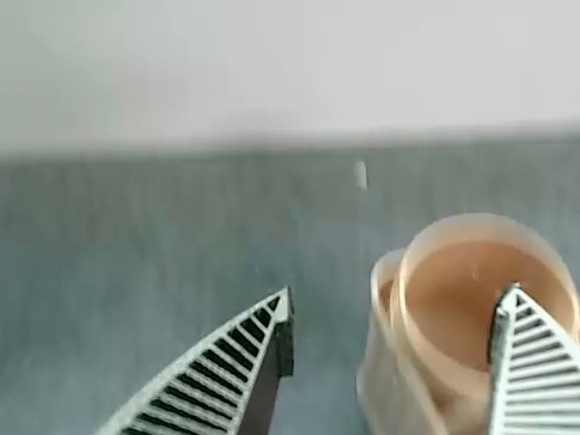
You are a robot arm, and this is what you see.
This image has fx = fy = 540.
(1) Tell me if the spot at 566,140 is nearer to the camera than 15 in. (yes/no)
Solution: no
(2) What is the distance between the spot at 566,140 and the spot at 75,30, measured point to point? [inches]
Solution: 16.9 in
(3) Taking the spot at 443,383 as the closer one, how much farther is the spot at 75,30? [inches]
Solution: 7.9 in
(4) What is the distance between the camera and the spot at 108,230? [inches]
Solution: 18.3 in
